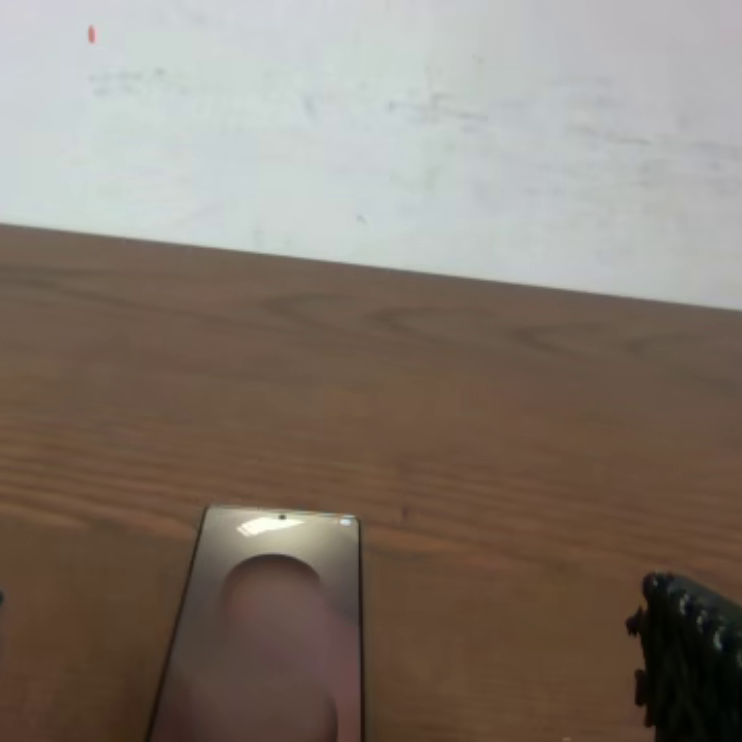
Q: so is the phone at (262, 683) left of the tool tip or what
(yes/no)
A: Yes.
Q: depth of the phone
A: 258 millimetres from the camera.
Q: Up or down in the image to point at the phone?
A: Go down to aim at the phone.
